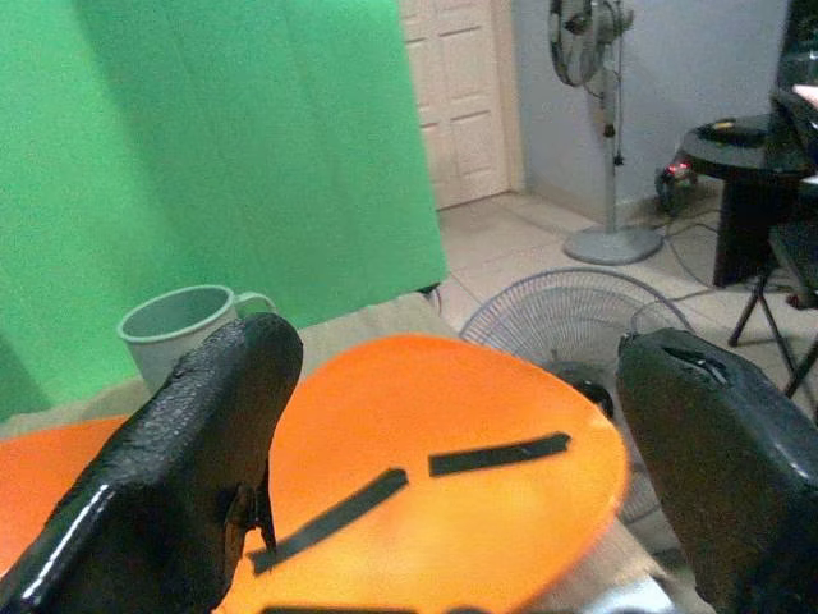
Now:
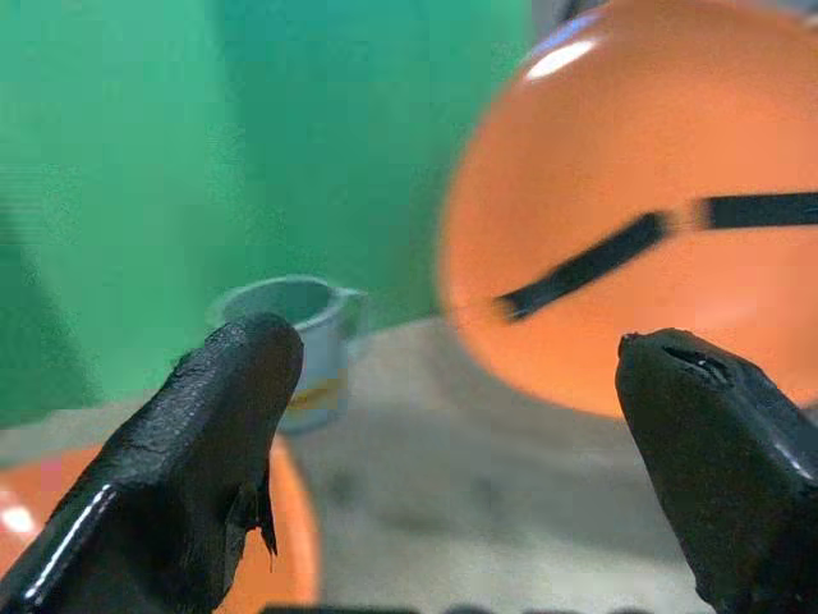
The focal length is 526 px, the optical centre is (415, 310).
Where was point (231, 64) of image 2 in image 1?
[119, 100]
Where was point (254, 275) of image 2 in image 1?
[173, 284]
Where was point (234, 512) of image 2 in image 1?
on the gripper
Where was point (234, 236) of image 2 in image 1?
[148, 251]
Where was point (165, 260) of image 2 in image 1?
[89, 277]
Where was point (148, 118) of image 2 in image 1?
[52, 154]
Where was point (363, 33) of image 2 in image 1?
[237, 58]
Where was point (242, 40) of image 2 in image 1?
[125, 77]
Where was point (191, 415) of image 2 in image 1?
on the gripper
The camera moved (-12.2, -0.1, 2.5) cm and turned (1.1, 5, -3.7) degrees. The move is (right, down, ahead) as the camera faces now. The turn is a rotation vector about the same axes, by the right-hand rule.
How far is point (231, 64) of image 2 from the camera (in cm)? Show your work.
Same point in image 1: (119, 100)
Lens distortion: small
With the camera's turn undone = (119, 100) rotated by (-1.1, -5, 3.7) degrees = (73, 80)
Parallax in x = 73 - 231 = -158 px
Pixels from centre = 73 - 415 = -342 px
Depth = (focal length × move right - pixels from centre × move ahead) / parallax = (526 × (-12.2) - (-342) × 2.5) / (-158) = (-6417.2 - (-855)) / (-158) = -5562.2 / (-158) = 35.2 cm
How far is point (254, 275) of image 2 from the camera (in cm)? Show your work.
Same point in image 1: (173, 284)
Lens distortion: small
With the camera's turn undone = (173, 284) rotated by (-1.1, -5, 3.7) degrees = (117, 275)
Parallax in x = 117 - 254 = -137 px
Pixels from centre = 117 - 415 = -298 px
Depth = (focal length × move right - pixels from centre × move ahead) / parallax = (526 × (-12.2) - (-298) × 2.5) / (-137) = (-6417.2 - (-745)) / (-137) = -5672.2 / (-137) = 41.4 cm
